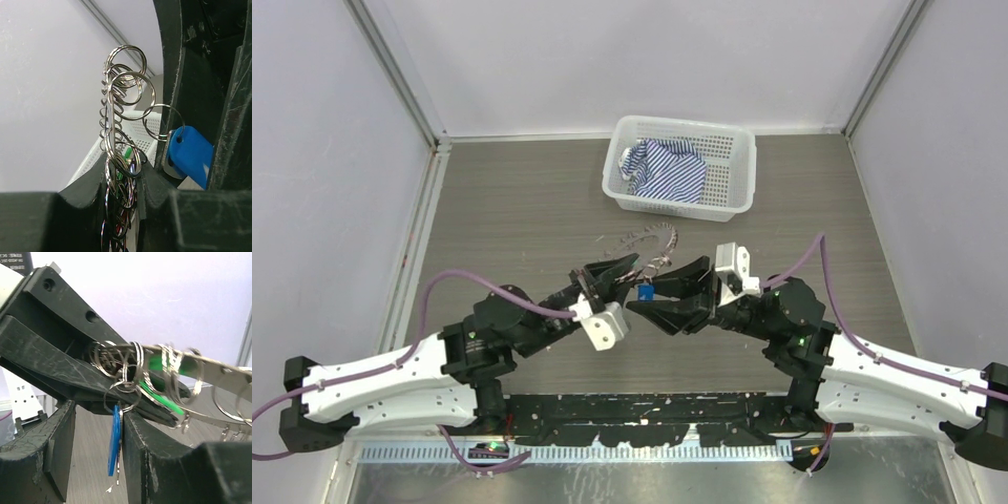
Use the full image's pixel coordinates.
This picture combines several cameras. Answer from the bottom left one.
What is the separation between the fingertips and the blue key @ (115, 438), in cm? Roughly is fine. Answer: Distance is 3 cm.
